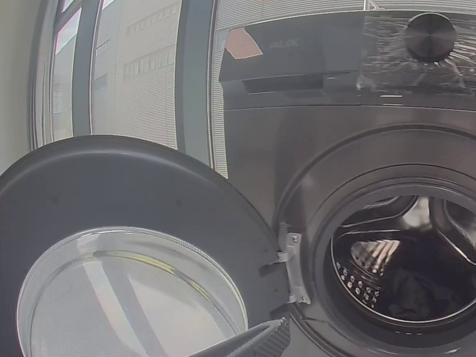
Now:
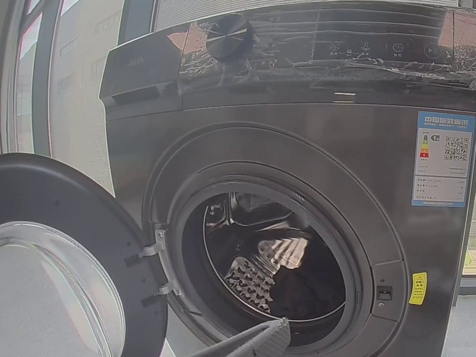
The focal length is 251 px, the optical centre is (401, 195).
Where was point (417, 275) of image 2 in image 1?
out of view
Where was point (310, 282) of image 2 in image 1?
[426, 283]
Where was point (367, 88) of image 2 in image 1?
out of view
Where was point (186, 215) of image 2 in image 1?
[342, 218]
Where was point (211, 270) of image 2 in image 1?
[336, 275]
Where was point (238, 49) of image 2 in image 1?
[447, 51]
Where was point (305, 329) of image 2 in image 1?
[431, 329]
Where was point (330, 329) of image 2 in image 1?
[472, 327]
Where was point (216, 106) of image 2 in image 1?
[407, 105]
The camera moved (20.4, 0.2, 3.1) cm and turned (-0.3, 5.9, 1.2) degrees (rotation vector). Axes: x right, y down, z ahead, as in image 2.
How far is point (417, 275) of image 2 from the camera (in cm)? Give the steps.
Match in image 1: out of view, so can't triangulate
Depth by eye ≈ 33.0 cm
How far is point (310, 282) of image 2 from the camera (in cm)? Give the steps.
Match in image 1: (426, 283)
Lens distortion: too large to triangulate
Depth by eye ≈ 50.8 cm
